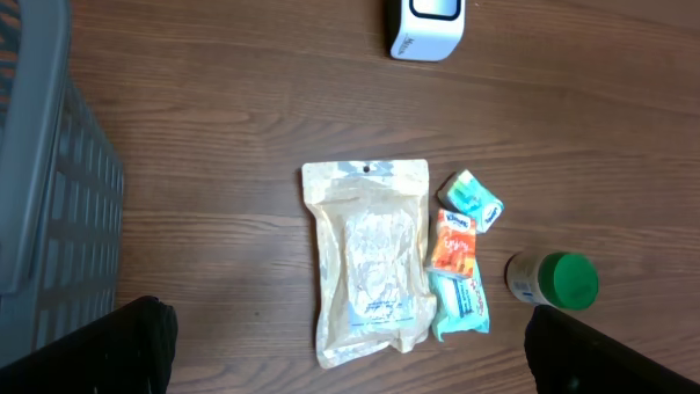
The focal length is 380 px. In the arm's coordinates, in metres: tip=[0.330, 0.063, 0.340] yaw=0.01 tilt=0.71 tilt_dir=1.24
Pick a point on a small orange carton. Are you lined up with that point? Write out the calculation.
Small orange carton: at (452, 258)
Spot straight below the gripper: (261, 276)
Error right in the picture: about 0.213 m
Error up in the picture: about 0.021 m
Picture right, in the arm's axes = (cos(yaw), sin(yaw)) = (cos(0.01), sin(0.01)) = (1.000, 0.010)
Picture up, in the arm's axes = (-sin(yaw), cos(yaw)) = (-0.010, 1.000)
Move = error right * picture right + error up * picture up = 0.213 * (1.000, 0.010) + 0.021 * (-0.010, 1.000) = (0.213, 0.023) m
New position = tip + move = (0.330, 0.063) + (0.213, 0.023) = (0.543, 0.086) m
Length of the move = sqrt(0.213^2 + 0.023^2) = 0.214 m
Lined up (within 0.02 m)? 0.214 >= 0.02, so no
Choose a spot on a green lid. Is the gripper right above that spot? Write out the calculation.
Green lid: at (568, 274)
Spot straight below the gripper: (261, 276)
Error right in the picture: about 0.343 m
Error up in the picture: about 0.004 m
Picture right, in the arm's axes = (cos(yaw), sin(yaw)) = (cos(0.01), sin(0.01)) = (1.000, 0.010)
Picture up, in the arm's axes = (-sin(yaw), cos(yaw)) = (-0.010, 1.000)
Move = error right * picture right + error up * picture up = 0.343 * (1.000, 0.010) + 0.004 * (-0.010, 1.000) = (0.343, 0.007) m
New position = tip + move = (0.330, 0.063) + (0.343, 0.007) = (0.673, 0.070) m
Length of the move = sqrt(0.343^2 + 0.007^2) = 0.343 m
Lined up (within 0.02 m)? 0.343 >= 0.02, so no
